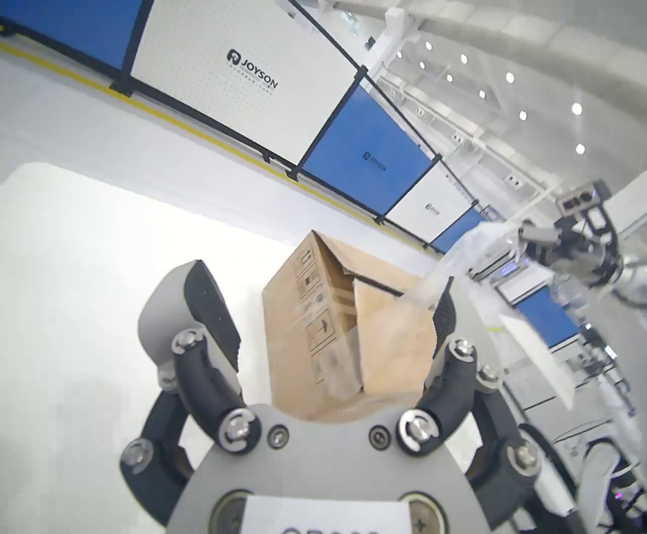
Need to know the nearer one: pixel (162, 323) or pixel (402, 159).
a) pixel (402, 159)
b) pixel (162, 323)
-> b)
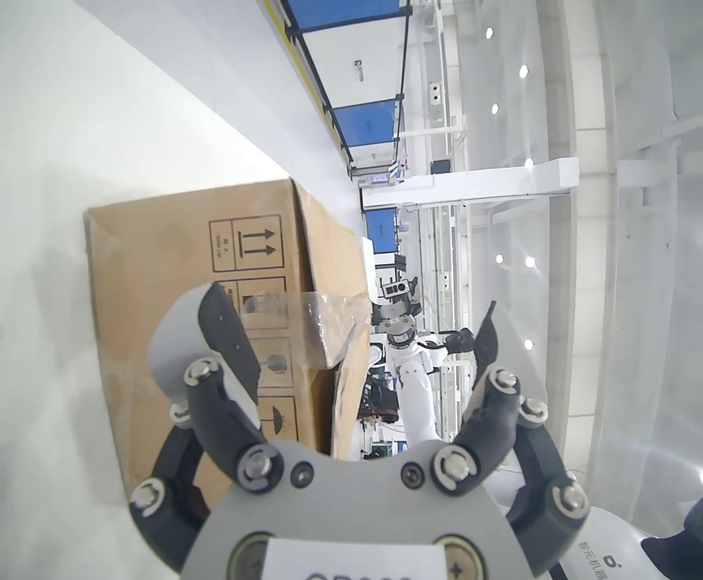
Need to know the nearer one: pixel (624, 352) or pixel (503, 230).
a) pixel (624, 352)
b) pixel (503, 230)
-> a)
